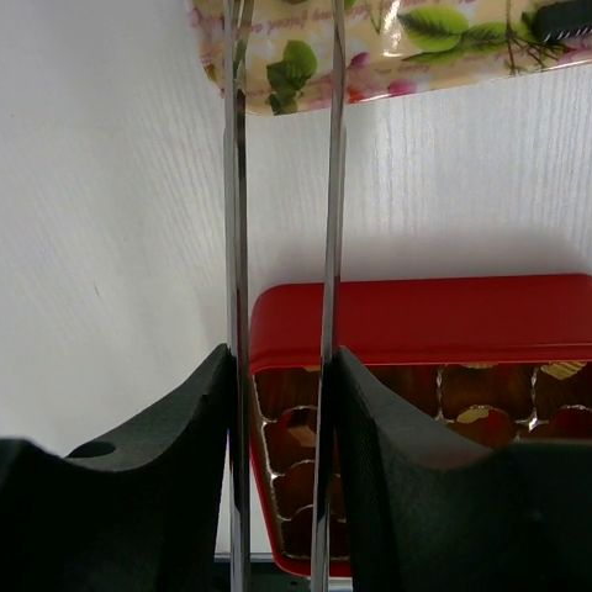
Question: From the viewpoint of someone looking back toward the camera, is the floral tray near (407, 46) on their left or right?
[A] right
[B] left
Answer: [B] left

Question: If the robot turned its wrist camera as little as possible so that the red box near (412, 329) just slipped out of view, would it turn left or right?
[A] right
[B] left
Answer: [B] left

